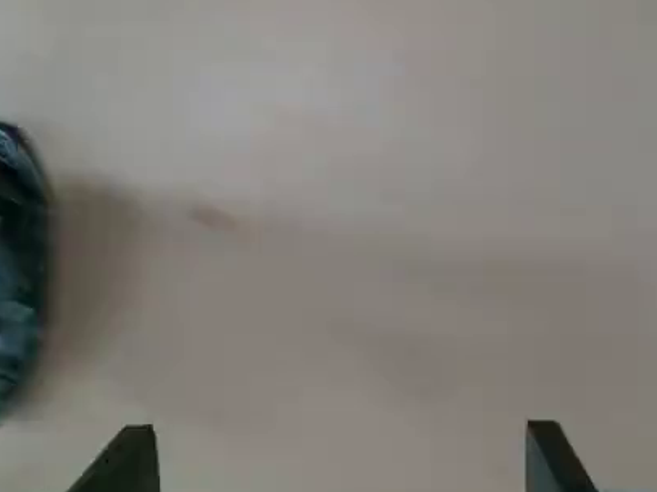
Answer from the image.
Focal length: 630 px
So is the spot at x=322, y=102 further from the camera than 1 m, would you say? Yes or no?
No

